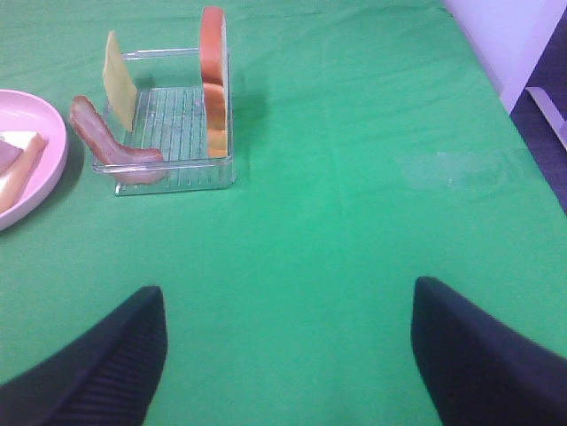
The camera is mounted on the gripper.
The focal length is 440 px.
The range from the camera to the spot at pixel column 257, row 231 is 42.7 centimetres.
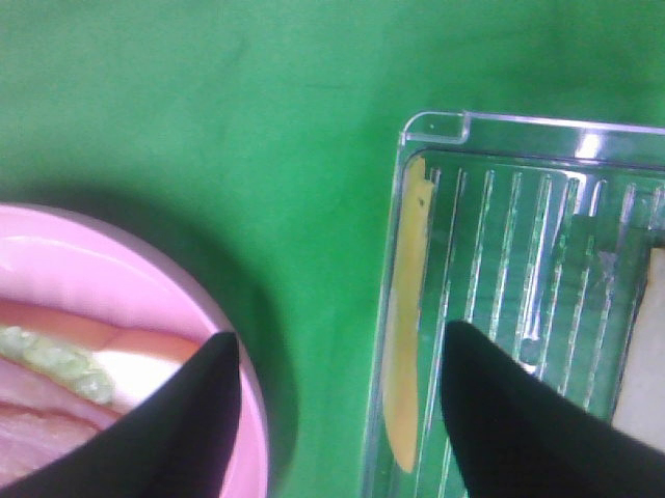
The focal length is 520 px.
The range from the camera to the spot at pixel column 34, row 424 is 21.5 centimetres.
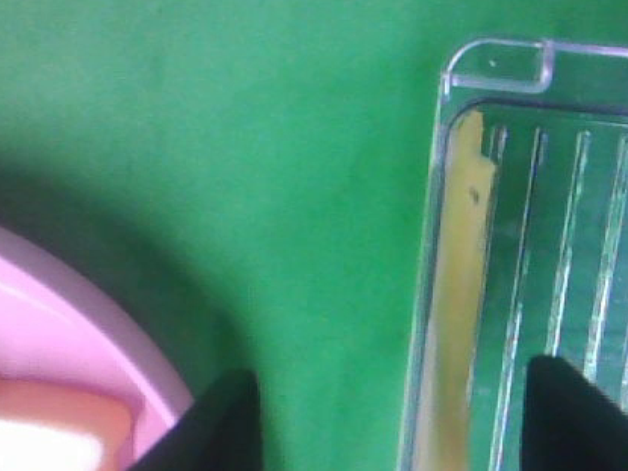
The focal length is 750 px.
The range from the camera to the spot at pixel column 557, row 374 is 10.9 centimetres.
